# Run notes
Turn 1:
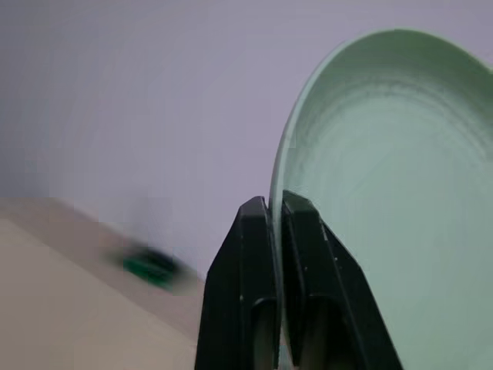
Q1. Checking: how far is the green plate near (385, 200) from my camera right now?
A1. Approx. 0.130 m.

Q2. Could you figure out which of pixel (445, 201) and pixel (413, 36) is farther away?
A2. Pixel (445, 201).

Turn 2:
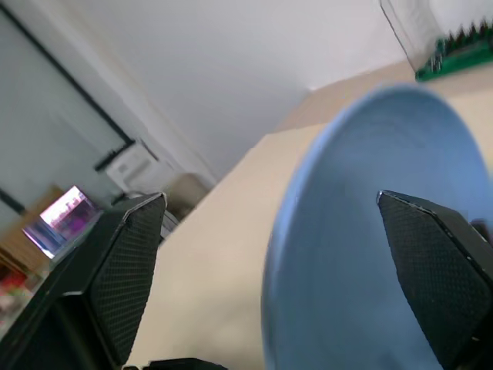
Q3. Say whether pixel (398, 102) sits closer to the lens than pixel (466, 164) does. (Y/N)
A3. Y.

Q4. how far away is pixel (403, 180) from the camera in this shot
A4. Approx. 0.145 m.

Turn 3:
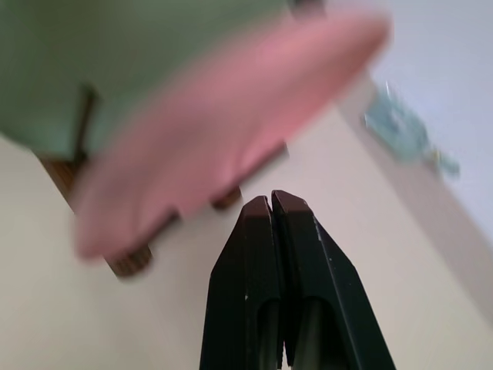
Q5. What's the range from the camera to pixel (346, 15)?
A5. Approx. 0.093 m.

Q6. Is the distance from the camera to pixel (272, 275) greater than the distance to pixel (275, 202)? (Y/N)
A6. N.

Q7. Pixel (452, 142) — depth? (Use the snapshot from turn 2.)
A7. Approx. 0.164 m.

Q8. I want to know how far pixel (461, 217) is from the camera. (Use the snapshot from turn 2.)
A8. Approx. 0.072 m.

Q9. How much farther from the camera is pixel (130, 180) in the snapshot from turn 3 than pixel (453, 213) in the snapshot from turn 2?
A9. 0.048 m.

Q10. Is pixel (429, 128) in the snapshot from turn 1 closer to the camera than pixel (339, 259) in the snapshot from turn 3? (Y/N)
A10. N.

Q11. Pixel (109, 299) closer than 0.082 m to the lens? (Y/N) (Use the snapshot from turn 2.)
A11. Y.

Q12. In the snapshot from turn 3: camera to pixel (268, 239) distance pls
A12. Approx. 0.070 m.

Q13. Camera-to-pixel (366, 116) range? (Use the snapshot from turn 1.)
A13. Approx. 0.134 m.

